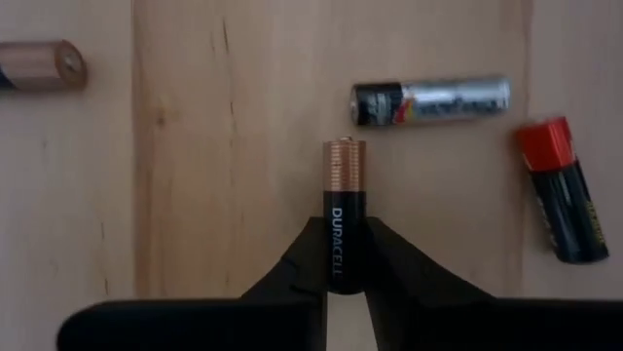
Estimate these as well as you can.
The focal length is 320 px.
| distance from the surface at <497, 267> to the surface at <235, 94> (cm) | 11 |
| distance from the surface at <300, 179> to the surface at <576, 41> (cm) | 11 |
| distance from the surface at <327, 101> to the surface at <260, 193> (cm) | 4 |
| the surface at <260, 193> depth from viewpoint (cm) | 11 |
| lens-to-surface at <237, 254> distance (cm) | 11 |
